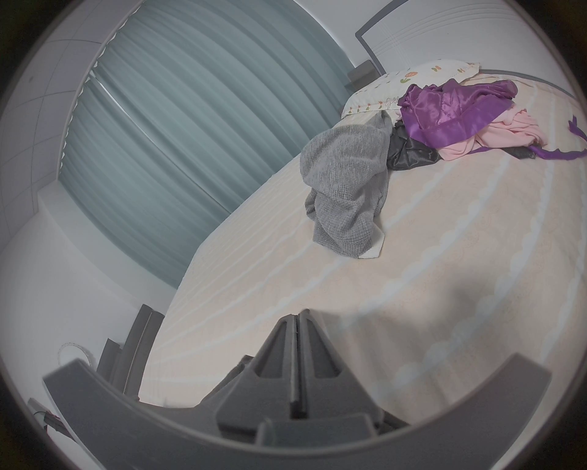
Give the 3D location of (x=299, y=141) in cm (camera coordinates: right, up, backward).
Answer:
(5.8, 76.6, -119.3)

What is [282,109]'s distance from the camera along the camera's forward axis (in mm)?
1034

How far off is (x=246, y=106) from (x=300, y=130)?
0.470 metres

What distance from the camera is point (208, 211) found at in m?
1.414

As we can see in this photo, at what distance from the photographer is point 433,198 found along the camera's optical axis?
0.165 meters

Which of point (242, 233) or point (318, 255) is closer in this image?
point (318, 255)

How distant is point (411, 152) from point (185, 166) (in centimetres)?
156.3

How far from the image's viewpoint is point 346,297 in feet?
0.564

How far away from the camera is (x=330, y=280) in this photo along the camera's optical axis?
0.666ft

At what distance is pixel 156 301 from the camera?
1661 mm

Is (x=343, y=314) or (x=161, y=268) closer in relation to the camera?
(x=343, y=314)

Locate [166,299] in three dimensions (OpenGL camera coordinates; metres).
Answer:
(-1.808, -0.919, -1.788)

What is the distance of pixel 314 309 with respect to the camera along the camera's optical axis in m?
0.189

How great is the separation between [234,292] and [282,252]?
156 mm

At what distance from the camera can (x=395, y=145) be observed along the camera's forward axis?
23.0cm

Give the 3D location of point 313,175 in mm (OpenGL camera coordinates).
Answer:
(31, 90, -231)

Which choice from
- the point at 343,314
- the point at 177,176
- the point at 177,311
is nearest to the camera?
the point at 343,314

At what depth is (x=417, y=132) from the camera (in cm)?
19.3

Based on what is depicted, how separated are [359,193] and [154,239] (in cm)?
216.0

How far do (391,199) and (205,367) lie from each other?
46.2cm

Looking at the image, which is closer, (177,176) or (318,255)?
(318,255)

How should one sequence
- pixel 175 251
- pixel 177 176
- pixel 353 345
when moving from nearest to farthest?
1. pixel 353 345
2. pixel 177 176
3. pixel 175 251

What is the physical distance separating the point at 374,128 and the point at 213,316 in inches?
20.78
